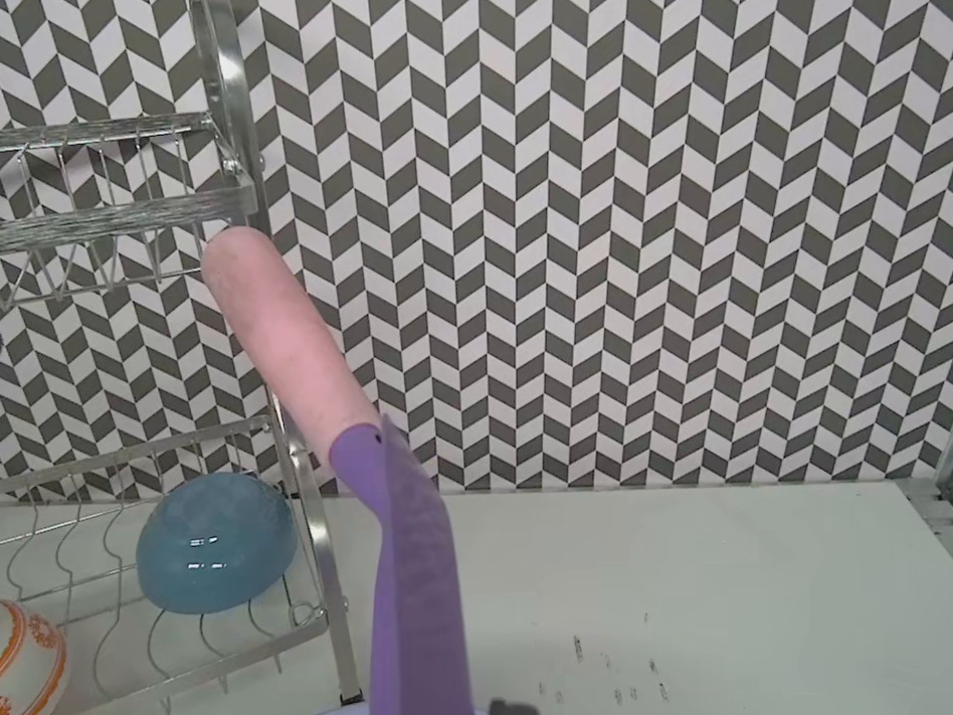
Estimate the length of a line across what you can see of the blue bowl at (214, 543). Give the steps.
Real size: about 9.5 cm
Edges: (199, 477), (230, 609)
Size in the image = sqrt((230 - 199)^2 + (609 - 477)^2) = 136 px
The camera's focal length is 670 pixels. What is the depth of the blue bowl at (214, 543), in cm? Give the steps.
Depth = focal length * real size / size in the image = 670 * 9.5 / 136 = 46.8 cm
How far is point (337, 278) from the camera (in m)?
0.56
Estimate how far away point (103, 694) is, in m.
0.47
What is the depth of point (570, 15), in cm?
45.8
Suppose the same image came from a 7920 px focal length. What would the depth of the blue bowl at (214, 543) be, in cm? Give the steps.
Depth = focal length * real size / size in the image = 7920 * 9.5 / 136 = 553.2 cm
